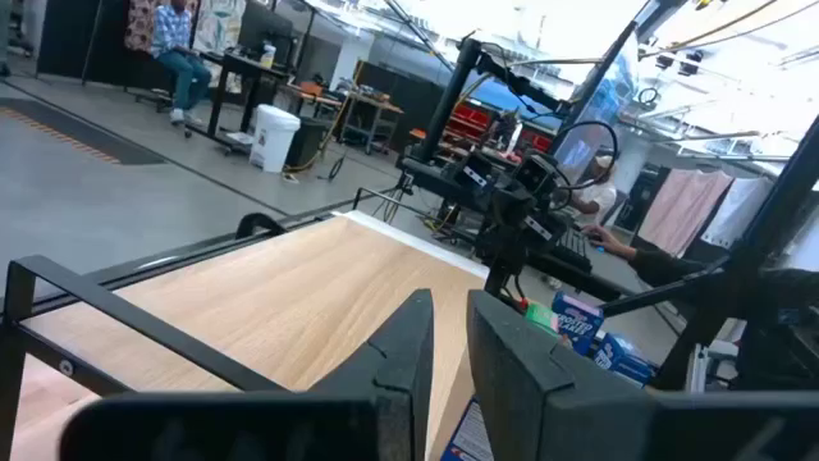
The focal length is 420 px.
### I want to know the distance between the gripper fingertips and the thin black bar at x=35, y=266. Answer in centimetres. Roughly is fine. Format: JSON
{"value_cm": 19}

